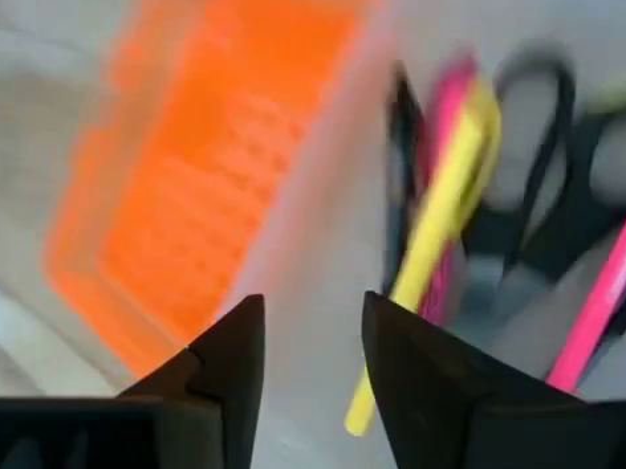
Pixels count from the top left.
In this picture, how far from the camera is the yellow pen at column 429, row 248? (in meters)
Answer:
Close to 0.149 m.
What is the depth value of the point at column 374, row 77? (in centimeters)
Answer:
Looks like 19.3 cm.
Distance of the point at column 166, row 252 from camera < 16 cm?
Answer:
no
